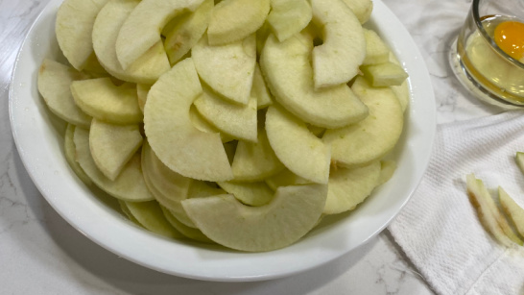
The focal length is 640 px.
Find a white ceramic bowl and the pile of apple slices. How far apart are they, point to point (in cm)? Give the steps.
White ceramic bowl: at (191, 255), depth ≈ 32.1 cm
Pile of apple slices: at (227, 94), depth ≈ 33.4 cm
Offset in the image plane ≈ 8.1 cm
Depth offset = 33.4 - 32.1 = 1.3 cm
Straight-line distance = √(offset in the image plane² + depth offset²) = √(8.1² + 1.3²) = 8.2 cm
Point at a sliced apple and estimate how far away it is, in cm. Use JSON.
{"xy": [259, 219], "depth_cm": 32.4}
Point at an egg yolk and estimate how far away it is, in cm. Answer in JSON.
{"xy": [518, 40], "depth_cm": 50.6}
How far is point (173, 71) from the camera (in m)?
0.34
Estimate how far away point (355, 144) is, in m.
0.35
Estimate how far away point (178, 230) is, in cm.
34.0
